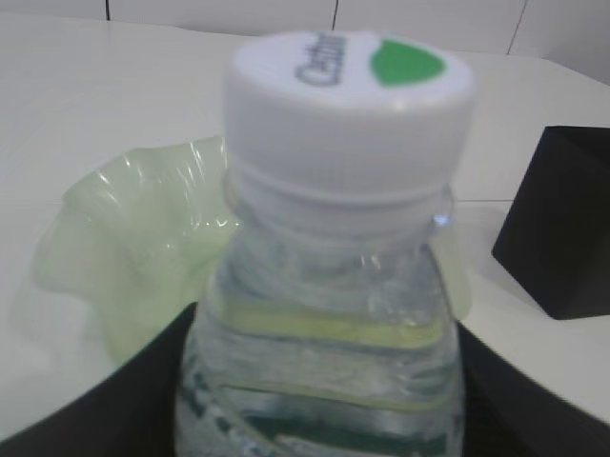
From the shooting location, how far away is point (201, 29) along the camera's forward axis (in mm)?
852

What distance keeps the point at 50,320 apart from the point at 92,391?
0.633 ft

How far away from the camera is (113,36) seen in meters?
0.73

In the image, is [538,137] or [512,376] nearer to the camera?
[512,376]

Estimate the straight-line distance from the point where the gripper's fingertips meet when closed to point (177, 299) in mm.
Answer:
163

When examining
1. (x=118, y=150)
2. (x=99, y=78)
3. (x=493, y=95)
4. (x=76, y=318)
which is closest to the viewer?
(x=76, y=318)

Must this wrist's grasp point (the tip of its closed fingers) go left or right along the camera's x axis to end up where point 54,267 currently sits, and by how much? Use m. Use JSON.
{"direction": "left", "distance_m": 0.114}

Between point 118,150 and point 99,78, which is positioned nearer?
point 118,150

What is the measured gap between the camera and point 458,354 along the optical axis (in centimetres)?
9.2

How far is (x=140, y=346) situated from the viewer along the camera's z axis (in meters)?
0.23

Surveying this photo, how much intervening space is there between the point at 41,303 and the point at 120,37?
0.59m

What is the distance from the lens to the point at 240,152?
34.9 centimetres

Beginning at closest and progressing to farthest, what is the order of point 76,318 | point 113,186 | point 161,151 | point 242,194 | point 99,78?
1. point 76,318
2. point 113,186
3. point 161,151
4. point 242,194
5. point 99,78

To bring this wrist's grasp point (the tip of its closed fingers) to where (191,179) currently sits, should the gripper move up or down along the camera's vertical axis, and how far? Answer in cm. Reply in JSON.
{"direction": "up", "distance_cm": 5.4}

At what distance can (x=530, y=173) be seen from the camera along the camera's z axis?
31.2 centimetres

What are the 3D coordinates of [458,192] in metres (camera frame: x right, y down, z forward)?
(0.141, -0.019, 0.434)

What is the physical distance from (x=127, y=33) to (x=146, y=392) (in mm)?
791

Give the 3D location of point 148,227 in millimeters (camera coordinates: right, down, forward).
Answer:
(-97, 9, 290)

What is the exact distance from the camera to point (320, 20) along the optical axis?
87.9 centimetres

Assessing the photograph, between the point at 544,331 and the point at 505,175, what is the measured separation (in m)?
0.23

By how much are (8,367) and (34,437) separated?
0.19 meters

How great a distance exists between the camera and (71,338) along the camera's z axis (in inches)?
9.31

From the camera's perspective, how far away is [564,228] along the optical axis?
28.7 cm

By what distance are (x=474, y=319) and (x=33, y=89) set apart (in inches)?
19.29

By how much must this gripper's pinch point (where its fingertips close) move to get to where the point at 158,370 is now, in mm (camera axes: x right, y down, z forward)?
(-29, -3, -36)

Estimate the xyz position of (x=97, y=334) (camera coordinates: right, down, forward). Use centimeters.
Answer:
(-10.6, 6.2, 24.0)

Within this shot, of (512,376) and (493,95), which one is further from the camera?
(493,95)
